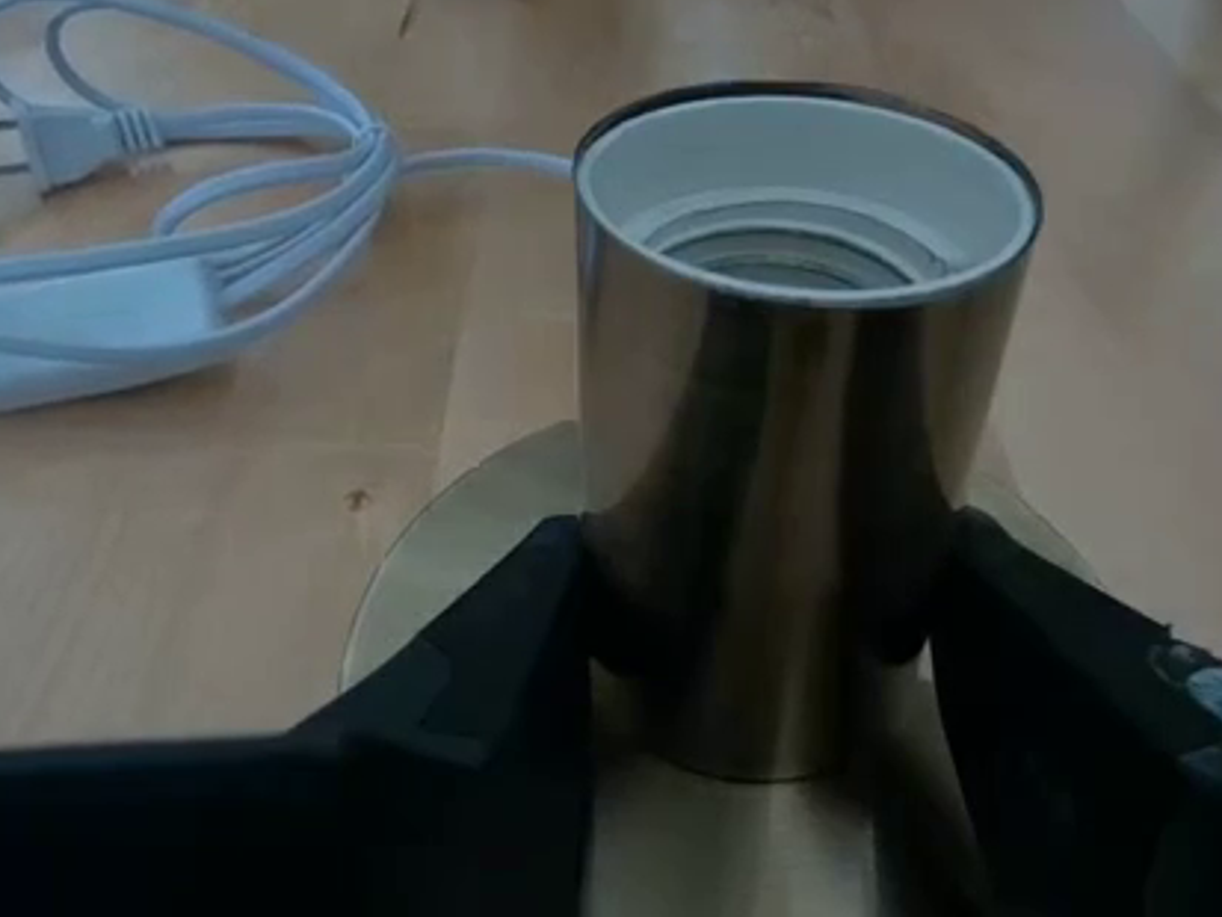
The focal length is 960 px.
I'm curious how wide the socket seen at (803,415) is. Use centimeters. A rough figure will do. 3
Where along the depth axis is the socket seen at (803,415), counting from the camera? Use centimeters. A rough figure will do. 7
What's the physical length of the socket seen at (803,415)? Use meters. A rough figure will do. 0.07
